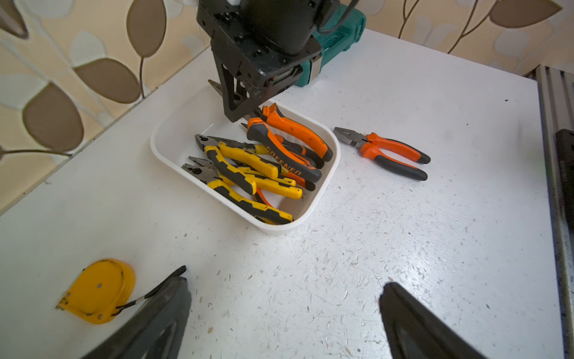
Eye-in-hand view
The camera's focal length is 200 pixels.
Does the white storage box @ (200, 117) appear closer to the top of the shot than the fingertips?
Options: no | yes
yes
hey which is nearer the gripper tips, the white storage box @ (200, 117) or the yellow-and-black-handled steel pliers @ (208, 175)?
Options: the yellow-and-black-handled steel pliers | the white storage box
the yellow-and-black-handled steel pliers
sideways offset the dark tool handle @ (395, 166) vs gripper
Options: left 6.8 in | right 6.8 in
right 6.8 in
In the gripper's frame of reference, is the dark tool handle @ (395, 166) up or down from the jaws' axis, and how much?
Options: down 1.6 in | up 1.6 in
down 1.6 in
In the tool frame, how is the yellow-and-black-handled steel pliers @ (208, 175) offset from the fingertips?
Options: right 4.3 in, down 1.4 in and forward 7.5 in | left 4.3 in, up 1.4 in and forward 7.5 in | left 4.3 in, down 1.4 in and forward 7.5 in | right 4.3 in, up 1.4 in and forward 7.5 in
left 4.3 in, down 1.4 in and forward 7.5 in
